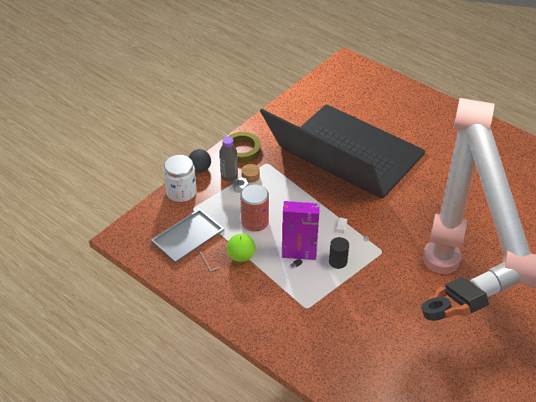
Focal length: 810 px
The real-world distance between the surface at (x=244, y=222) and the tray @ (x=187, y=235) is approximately 0.15 m.
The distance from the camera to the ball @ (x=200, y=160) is 2.28 m.
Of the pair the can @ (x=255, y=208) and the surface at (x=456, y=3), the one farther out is the surface at (x=456, y=3).
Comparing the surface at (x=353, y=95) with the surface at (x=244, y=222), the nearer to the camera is the surface at (x=244, y=222).
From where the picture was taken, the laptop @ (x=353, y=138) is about 2.41 m away.
